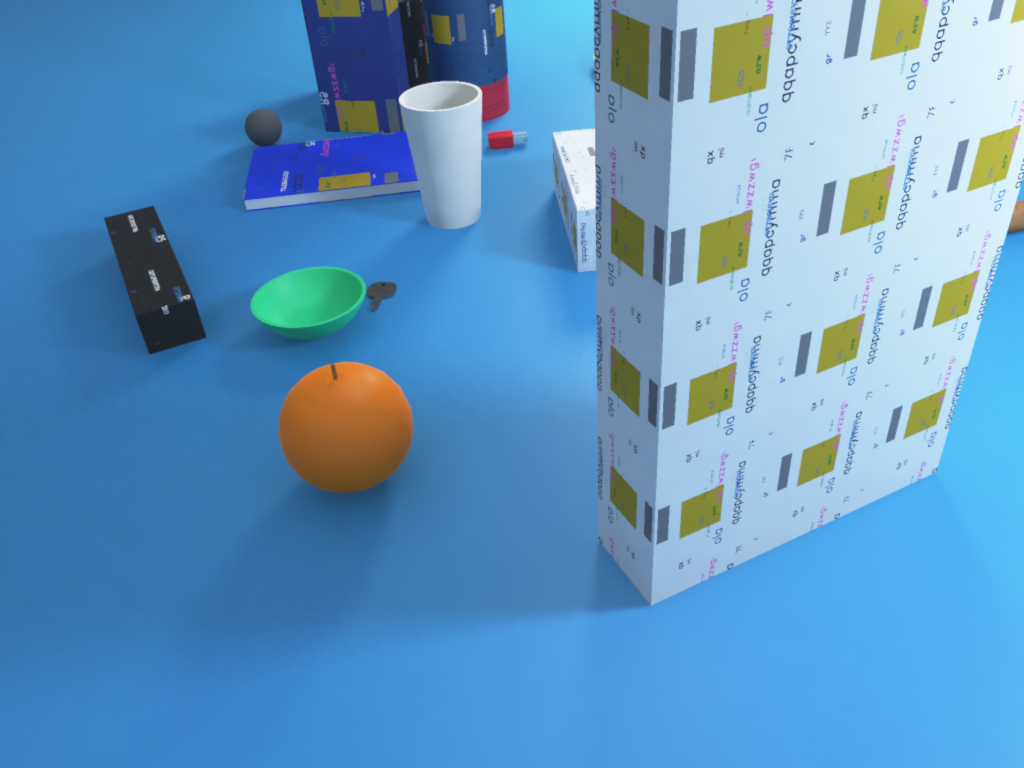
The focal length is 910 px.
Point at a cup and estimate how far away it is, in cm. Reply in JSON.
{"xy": [446, 149], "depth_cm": 77.5}
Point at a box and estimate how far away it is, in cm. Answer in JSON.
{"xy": [154, 280], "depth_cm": 71.4}
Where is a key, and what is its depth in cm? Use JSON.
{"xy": [380, 293], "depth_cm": 74.1}
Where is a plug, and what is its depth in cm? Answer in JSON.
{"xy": [506, 139], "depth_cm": 95.8}
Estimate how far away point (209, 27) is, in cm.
140.8
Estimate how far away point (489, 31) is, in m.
0.977
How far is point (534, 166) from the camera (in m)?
0.925
